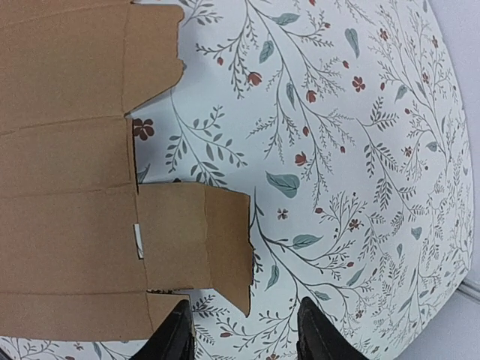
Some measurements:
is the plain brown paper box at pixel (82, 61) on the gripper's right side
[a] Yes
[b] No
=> [b] No
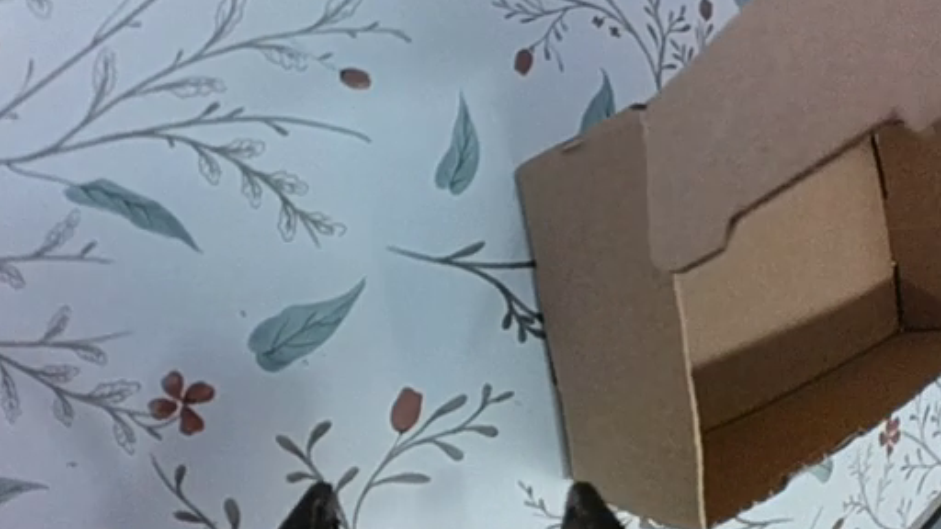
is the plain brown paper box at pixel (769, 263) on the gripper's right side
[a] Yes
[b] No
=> [a] Yes
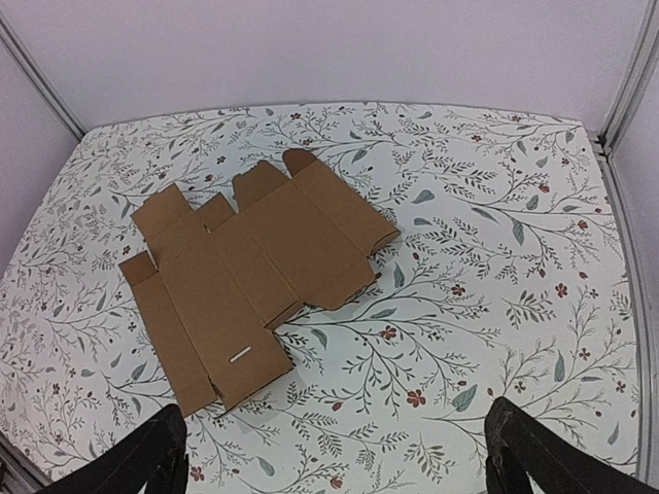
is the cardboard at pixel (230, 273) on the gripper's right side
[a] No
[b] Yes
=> [a] No
